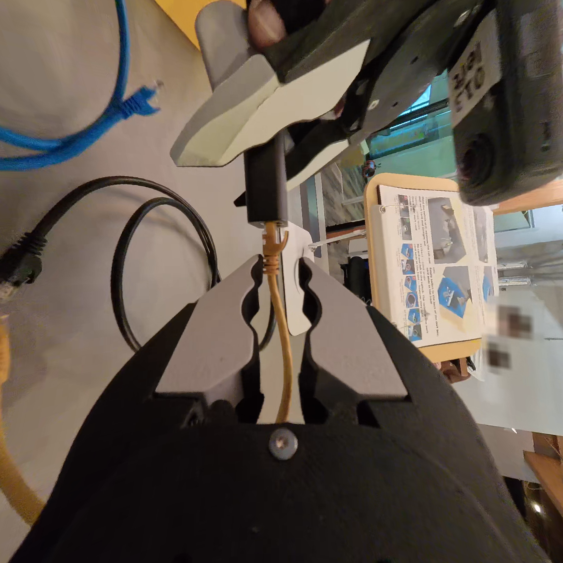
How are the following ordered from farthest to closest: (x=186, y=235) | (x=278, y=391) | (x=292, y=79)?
(x=278, y=391) → (x=186, y=235) → (x=292, y=79)

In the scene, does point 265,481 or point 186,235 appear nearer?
point 265,481

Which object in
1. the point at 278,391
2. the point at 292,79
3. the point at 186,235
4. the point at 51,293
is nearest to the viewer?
the point at 292,79

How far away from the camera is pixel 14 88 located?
0.14m

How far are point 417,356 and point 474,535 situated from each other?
0.135ft

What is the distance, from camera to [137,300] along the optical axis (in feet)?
0.66

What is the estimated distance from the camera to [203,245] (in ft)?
0.87

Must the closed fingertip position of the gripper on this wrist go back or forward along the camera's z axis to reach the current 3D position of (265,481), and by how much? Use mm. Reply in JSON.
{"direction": "back", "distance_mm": 108}

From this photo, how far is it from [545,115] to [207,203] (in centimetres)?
27.4

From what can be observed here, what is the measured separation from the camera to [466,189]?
130mm

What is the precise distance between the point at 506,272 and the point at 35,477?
4995 mm

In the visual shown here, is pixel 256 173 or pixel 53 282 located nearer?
pixel 256 173

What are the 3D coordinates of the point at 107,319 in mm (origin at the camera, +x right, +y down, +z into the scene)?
(-131, 28, 178)

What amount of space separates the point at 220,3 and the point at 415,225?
42.3 centimetres

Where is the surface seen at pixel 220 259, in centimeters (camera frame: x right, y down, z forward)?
(-7.6, -2.8, 29.4)

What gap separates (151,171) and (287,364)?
215mm

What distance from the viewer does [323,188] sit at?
127.33 inches

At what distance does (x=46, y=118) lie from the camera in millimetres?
157

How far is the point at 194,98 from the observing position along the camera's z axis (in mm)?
281

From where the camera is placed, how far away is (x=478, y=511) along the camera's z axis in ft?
0.14

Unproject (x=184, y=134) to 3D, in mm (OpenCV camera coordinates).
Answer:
(-42, -63, 101)

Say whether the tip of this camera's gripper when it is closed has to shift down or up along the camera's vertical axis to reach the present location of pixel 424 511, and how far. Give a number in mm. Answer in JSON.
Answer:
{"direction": "down", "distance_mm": 55}

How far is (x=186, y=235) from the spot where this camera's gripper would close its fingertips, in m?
0.15

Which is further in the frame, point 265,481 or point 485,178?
point 485,178

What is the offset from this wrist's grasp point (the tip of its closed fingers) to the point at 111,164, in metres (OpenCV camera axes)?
(-0.138, -0.079, 0.038)

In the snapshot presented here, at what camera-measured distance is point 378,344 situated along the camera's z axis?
7.7cm

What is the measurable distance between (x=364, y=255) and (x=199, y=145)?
4.30m
